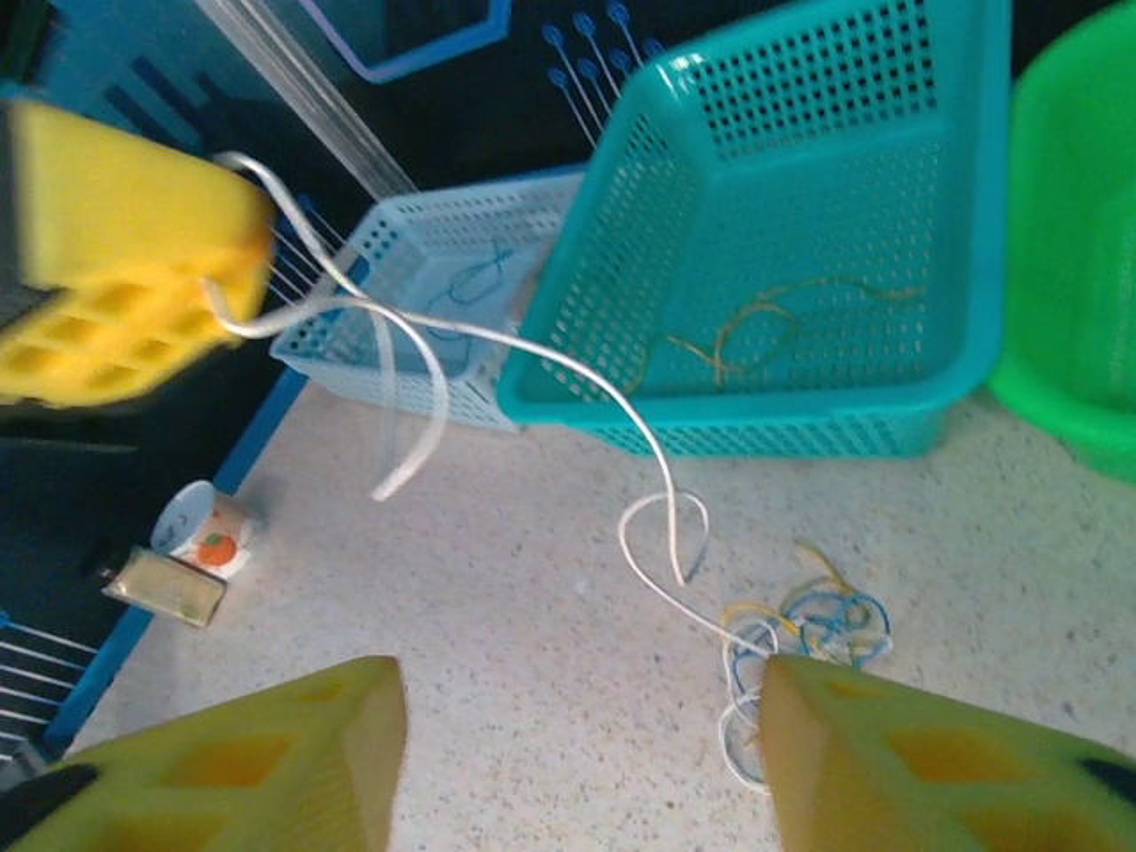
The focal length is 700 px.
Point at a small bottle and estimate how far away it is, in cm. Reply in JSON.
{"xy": [144, 577], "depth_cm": 57.2}
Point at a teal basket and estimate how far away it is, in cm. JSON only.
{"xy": [790, 203], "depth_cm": 52.8}
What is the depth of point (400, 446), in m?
0.62
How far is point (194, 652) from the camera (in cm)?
60.6
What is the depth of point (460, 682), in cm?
44.5
